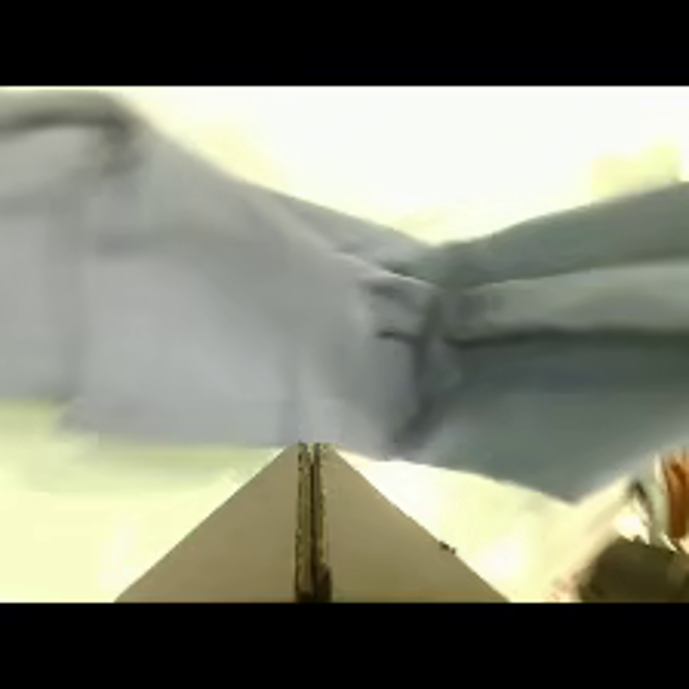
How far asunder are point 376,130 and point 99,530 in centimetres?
29.7

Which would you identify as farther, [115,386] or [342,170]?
[342,170]

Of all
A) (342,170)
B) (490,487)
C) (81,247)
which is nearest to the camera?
(81,247)

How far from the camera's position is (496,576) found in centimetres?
59.7

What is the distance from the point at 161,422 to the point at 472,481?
0.913 ft

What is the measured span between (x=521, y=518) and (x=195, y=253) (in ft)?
1.25

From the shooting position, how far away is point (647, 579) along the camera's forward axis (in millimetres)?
634

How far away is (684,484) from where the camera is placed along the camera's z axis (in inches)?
29.21

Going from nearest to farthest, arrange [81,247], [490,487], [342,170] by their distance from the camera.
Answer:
[81,247] → [342,170] → [490,487]

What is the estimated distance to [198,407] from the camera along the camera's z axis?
39.1 centimetres

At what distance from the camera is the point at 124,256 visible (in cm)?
35.3

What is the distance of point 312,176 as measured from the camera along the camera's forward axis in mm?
447

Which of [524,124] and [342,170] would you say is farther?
[524,124]

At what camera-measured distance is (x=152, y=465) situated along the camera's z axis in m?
0.39

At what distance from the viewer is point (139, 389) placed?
0.37 m

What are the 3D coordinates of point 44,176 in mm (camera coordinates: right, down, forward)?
(-123, -80, 328)

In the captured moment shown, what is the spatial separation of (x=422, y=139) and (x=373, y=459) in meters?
0.22

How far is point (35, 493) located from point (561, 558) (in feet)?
1.57

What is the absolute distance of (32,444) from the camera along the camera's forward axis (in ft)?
1.14

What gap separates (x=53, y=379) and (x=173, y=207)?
101mm

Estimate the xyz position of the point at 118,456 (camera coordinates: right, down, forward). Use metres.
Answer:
(-0.103, 0.051, 0.376)

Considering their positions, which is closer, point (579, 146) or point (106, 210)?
point (106, 210)

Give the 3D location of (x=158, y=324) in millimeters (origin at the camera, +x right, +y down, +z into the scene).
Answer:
(-81, -16, 368)
